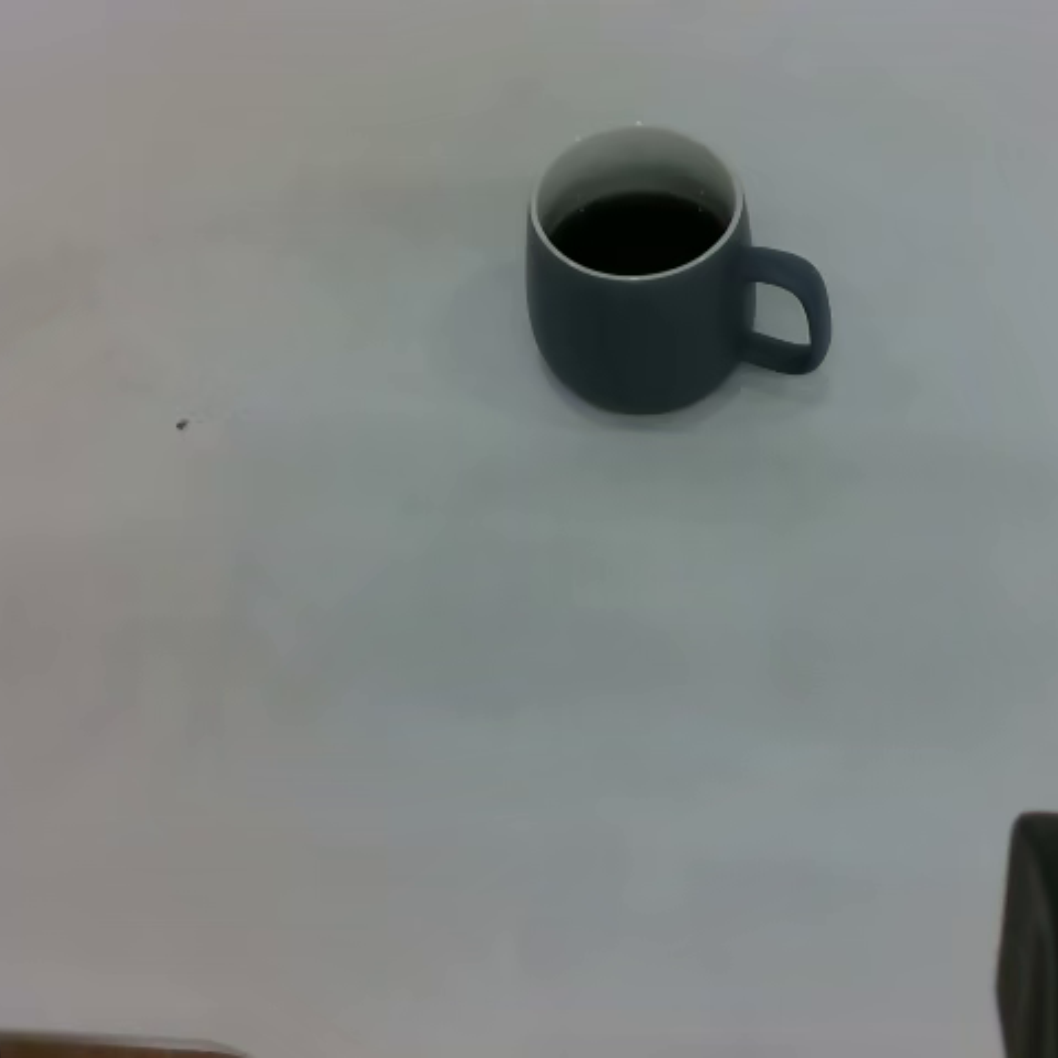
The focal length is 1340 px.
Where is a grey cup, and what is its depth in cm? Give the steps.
Location: (627, 342)
Opposite edges: (628, 128), (704, 397)
Size in pixels = √((704 − 628)² + (397 − 128)²) = 280 px
Actual size ≈ 11.3 cm
Distance from the camera = focal length × actual size / size in pixels = 1340 × 11.3 / 280 = 54.1 cm
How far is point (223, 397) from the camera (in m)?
0.574
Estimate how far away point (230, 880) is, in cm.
47.3
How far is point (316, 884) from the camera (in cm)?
47.3
